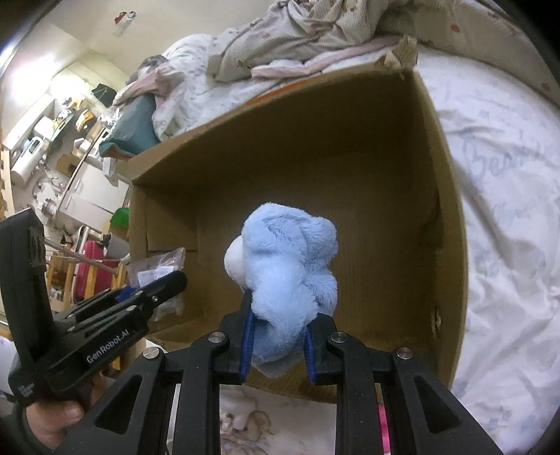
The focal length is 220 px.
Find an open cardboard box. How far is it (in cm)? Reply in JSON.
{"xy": [444, 182], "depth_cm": 8.0}
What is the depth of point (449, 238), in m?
0.084
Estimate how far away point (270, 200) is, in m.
0.230
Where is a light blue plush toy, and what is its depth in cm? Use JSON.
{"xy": [287, 259], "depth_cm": 11.0}
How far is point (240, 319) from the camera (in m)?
0.092
